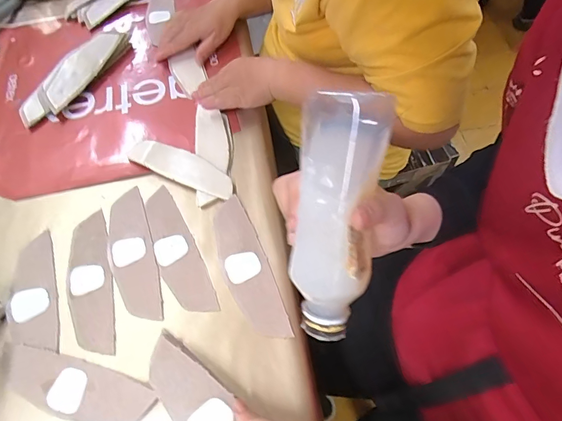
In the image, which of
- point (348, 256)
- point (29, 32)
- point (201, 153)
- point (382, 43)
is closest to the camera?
point (348, 256)

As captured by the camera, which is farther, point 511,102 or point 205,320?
point 205,320

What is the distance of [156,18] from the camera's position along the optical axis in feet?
2.227

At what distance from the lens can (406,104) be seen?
434 mm

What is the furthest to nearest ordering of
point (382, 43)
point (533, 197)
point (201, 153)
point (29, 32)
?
1. point (29, 32)
2. point (201, 153)
3. point (382, 43)
4. point (533, 197)

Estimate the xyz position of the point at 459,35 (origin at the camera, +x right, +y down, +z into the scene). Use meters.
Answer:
(0.174, -0.172, 0.391)

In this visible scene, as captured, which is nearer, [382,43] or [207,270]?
[382,43]

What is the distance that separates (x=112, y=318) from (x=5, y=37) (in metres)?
0.587

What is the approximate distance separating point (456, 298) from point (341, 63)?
31.8 centimetres

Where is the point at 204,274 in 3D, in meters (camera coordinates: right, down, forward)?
(-0.088, 0.074, 0.442)

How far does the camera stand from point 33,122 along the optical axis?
0.545 meters

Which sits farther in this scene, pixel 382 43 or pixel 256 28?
pixel 256 28

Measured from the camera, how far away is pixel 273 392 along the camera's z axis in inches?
14.95

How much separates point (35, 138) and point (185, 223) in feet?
0.898

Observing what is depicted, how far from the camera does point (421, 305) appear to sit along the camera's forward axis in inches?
17.43

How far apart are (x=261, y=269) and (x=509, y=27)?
5.555 feet

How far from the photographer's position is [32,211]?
489mm

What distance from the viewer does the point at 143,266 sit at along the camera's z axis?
17.38 inches

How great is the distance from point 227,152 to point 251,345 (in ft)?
0.836

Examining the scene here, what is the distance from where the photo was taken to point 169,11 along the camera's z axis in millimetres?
698

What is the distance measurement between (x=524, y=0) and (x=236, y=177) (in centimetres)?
162.8

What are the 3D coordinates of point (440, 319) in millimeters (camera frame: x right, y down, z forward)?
(169, 116, 424)

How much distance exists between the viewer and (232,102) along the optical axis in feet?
1.742
